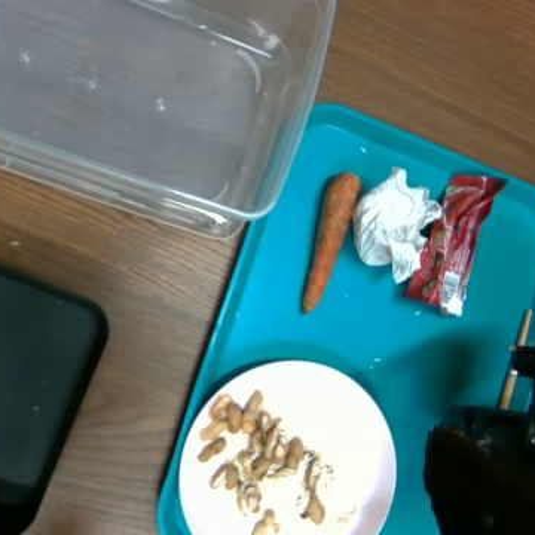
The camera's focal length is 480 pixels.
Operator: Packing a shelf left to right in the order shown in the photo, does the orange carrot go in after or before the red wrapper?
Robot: before
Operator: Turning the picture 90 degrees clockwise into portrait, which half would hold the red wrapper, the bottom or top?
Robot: bottom
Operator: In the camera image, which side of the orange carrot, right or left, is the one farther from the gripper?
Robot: right
